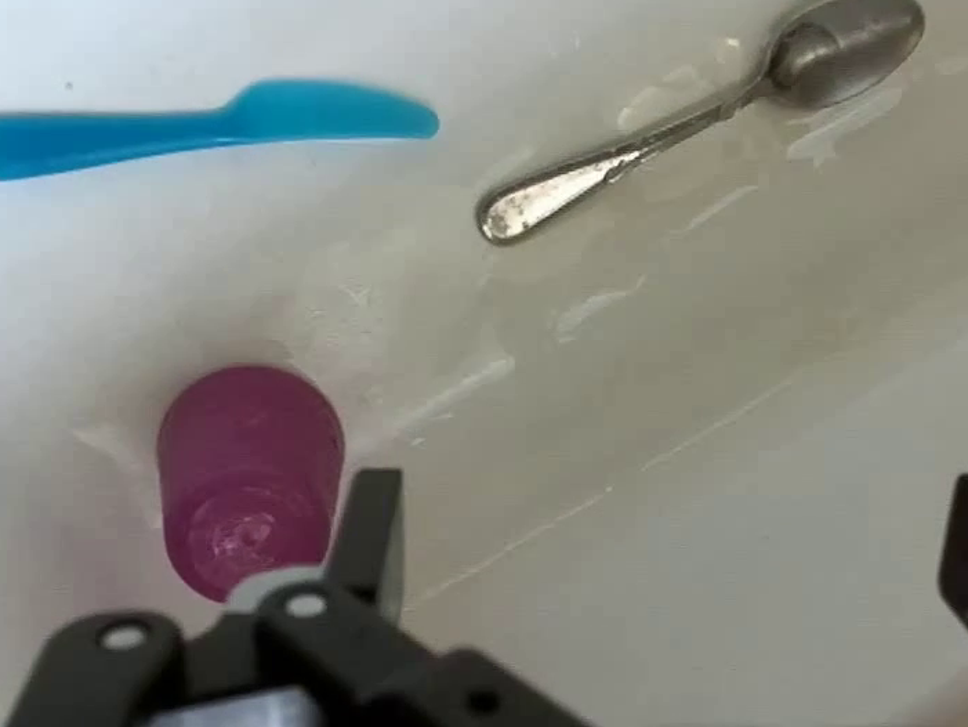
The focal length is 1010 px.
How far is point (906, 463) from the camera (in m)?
0.43
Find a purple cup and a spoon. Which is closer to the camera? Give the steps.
Purple cup: pixel (247, 451), depth ~ 35.6 cm
Spoon: pixel (666, 137), depth ~ 41.8 cm
Compare the depths: 35.6 < 41.8
Closer to the camera: purple cup
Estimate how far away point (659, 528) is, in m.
0.45
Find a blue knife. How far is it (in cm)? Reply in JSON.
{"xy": [194, 134], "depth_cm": 38.4}
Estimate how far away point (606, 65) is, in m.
0.41
